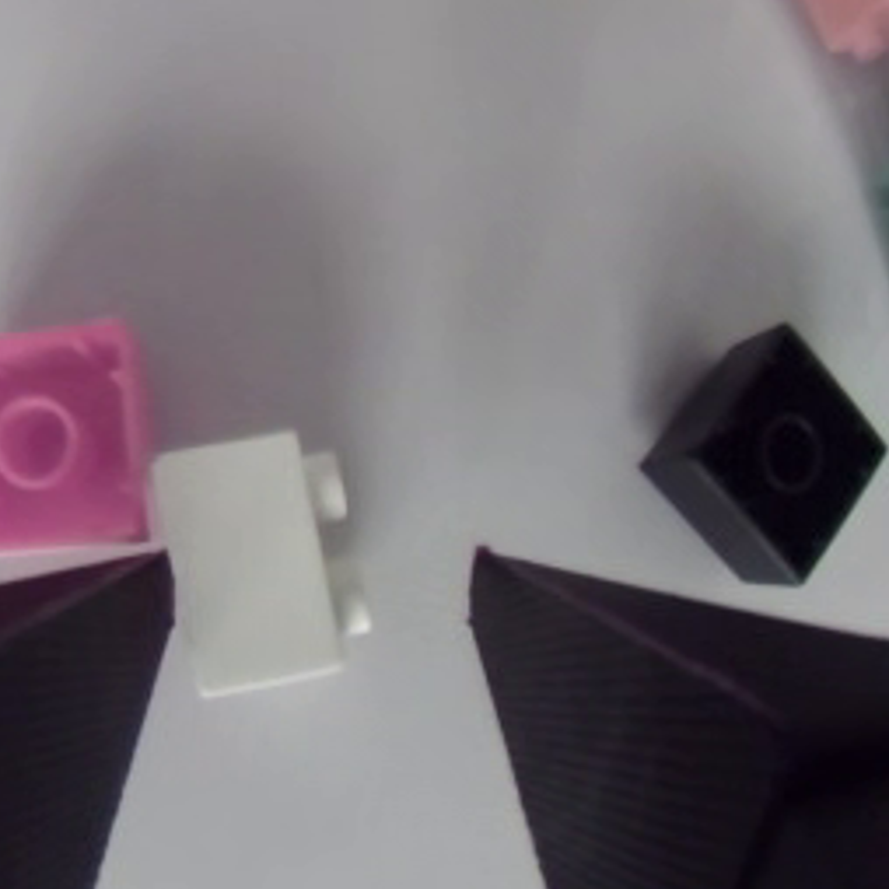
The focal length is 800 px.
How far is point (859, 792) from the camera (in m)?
0.036
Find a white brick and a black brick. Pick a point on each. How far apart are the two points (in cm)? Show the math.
White brick: pixel (260, 565), depth ≈ 9.8 cm
Black brick: pixel (764, 456), depth ≈ 11.5 cm
Difference in the image plane ≈ 8.0 cm
Depth difference = 11.5 - 9.8 = 1.7 cm
Distance = √(difference in the image plane² + depth difference²) = √(8.0² + 1.7²) = 8.2 cm
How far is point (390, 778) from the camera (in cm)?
12.1
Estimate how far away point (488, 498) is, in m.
0.131
